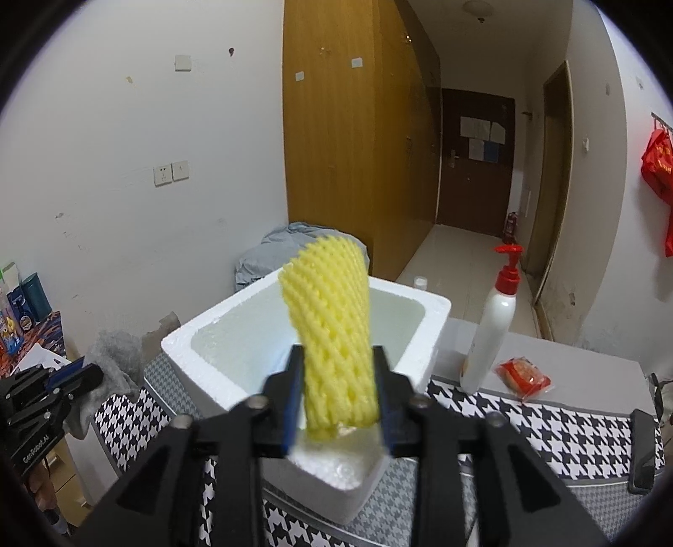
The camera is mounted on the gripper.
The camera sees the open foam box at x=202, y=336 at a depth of 18 cm.
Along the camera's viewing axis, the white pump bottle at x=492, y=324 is 25 cm out.
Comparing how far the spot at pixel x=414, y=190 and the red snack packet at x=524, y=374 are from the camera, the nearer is the red snack packet at x=524, y=374.
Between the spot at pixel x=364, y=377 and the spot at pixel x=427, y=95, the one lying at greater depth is the spot at pixel x=427, y=95.
